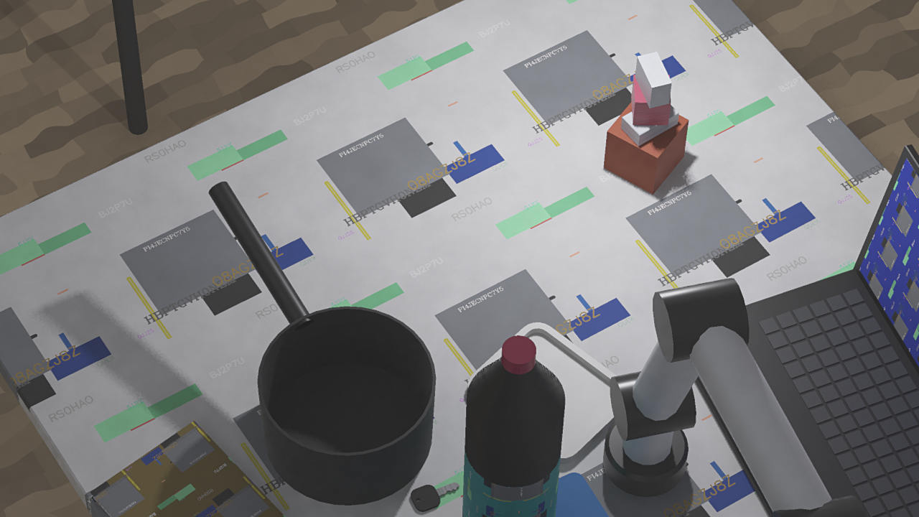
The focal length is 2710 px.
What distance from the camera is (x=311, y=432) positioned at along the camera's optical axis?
2645 mm

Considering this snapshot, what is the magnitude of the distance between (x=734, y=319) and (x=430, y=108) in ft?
2.311

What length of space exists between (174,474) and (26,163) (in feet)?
4.426

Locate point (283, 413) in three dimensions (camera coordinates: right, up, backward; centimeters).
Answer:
(-17.2, -15.3, -265.7)

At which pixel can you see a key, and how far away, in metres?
(430,495), 2.606 metres

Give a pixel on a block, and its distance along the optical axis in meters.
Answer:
(653, 80), 2.725 meters

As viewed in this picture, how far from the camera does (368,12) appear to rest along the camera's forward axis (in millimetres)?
4043

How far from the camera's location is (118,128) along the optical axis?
3.905m

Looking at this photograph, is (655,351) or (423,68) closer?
(655,351)

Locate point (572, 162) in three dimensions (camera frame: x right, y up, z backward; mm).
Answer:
(119, 101, -2853)

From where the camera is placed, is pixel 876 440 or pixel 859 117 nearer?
pixel 876 440

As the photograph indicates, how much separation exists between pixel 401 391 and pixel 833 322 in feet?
1.446

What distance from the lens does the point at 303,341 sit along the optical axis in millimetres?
2641

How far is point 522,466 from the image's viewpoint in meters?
2.408

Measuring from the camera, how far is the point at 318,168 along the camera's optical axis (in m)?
2.842

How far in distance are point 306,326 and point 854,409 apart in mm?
543

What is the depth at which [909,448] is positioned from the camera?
2.637 m

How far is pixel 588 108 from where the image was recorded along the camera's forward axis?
2897 millimetres

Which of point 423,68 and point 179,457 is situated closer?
point 179,457
